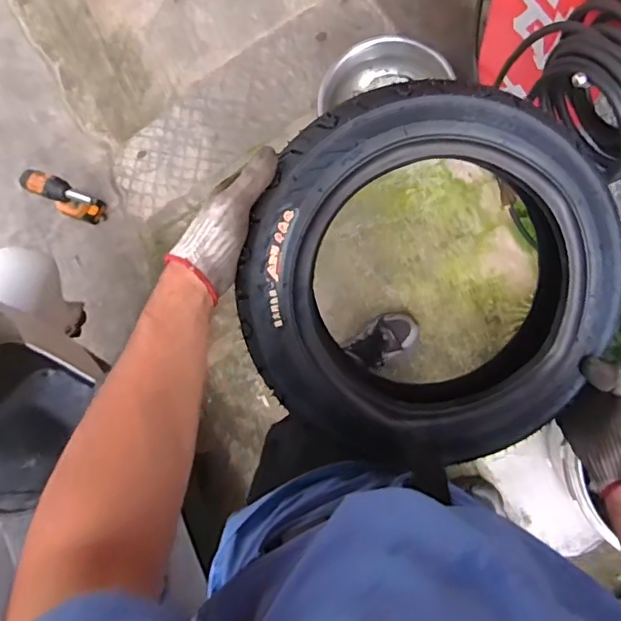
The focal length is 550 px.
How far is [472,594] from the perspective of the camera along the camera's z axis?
0.297 m

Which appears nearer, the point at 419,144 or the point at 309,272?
the point at 419,144

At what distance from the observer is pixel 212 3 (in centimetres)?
172.5

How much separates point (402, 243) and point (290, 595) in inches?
46.31

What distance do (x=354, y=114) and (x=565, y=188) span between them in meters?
0.212

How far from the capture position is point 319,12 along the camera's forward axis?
1616mm

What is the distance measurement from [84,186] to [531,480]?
1.616 meters

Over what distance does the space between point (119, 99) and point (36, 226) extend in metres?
0.506

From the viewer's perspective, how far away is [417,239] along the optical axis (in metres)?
1.460

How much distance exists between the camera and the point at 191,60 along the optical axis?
1743 millimetres

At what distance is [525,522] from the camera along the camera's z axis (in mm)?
1374

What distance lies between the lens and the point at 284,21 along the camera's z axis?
164.8 cm

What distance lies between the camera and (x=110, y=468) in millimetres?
399

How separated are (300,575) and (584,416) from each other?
1.111ft

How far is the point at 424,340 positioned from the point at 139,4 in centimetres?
151.2

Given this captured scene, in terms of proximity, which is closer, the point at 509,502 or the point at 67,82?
the point at 509,502

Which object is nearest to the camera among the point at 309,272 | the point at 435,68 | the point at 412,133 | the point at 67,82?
the point at 412,133

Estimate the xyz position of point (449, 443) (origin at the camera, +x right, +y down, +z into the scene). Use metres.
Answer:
(0.147, 0.134, 0.583)

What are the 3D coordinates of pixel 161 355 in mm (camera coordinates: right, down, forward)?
(-109, 29, 440)

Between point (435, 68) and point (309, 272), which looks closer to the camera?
point (309, 272)

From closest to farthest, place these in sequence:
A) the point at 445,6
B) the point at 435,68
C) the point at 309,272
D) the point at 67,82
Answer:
the point at 309,272 < the point at 435,68 < the point at 445,6 < the point at 67,82

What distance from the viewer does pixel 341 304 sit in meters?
1.521

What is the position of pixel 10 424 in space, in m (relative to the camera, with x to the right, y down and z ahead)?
(-0.497, 0.178, 1.042)
